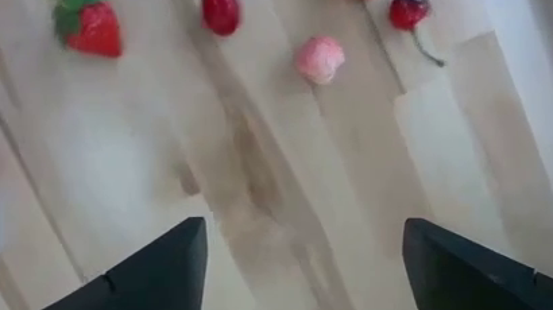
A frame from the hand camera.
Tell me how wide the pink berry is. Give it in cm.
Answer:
2.8 centimeters
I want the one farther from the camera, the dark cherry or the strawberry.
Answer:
the dark cherry
